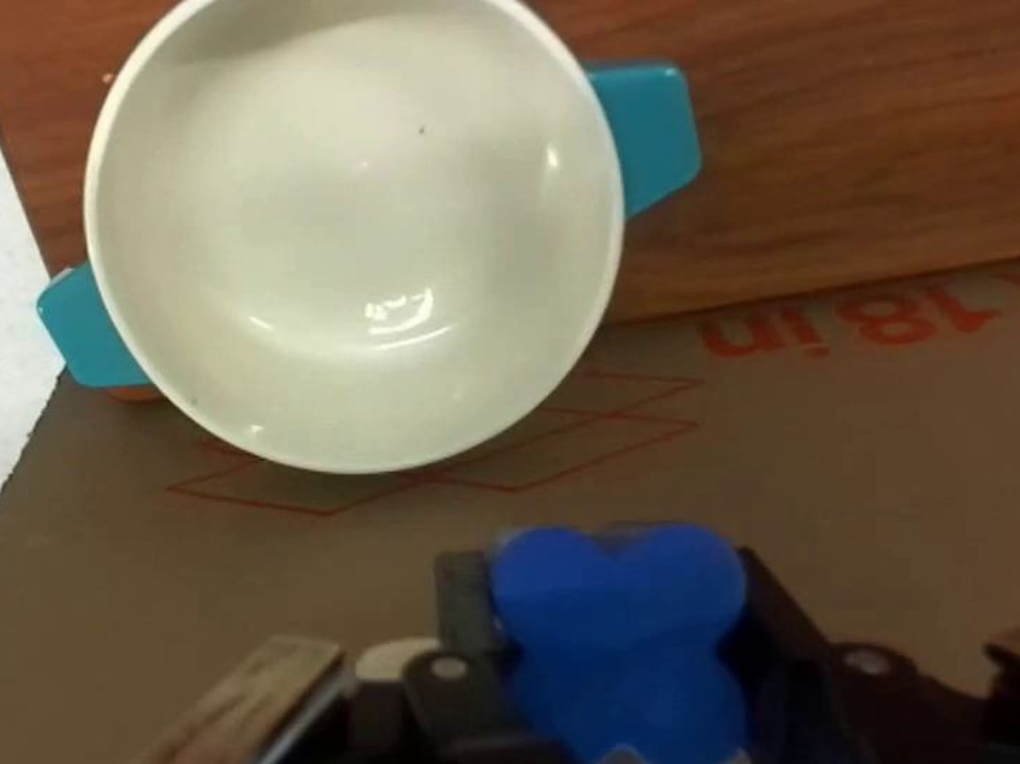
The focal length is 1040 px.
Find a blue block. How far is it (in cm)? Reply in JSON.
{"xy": [620, 648], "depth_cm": 14.5}
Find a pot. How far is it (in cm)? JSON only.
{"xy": [368, 242], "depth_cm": 28.2}
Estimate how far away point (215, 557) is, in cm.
26.2
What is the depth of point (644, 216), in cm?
29.1
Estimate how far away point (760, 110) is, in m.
0.277
